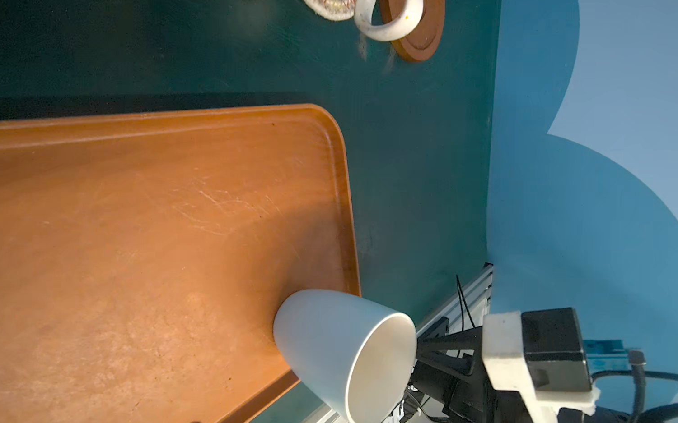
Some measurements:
(1) From this vantage point, how far off is the surface at x=483, y=273? Roughly is fine.
Solution: 59 centimeters
(2) From this vantage point, how far off is the surface at x=63, y=155? Roughly is fine.
Solution: 17 centimeters
(3) From this vantage point, how far off is the surface at x=633, y=31? Roughly is fine.
Solution: 42 centimeters
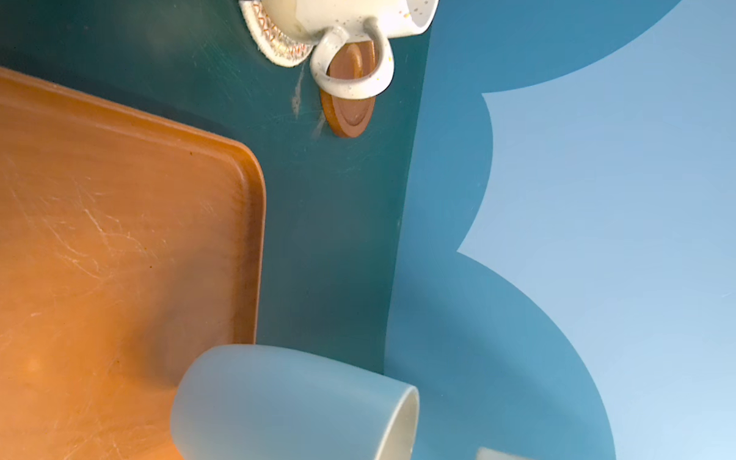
(4) From this vantage point, how far off is the surface at x=608, y=271? Roughly is fine.
Solution: 60 centimeters
(5) From this vantage point, how far off is the surface at x=517, y=280? Roughly is fine.
Solution: 63 centimeters
(6) From this vantage point, how far off is the surface at x=641, y=118? Roughly is fine.
Solution: 59 centimeters
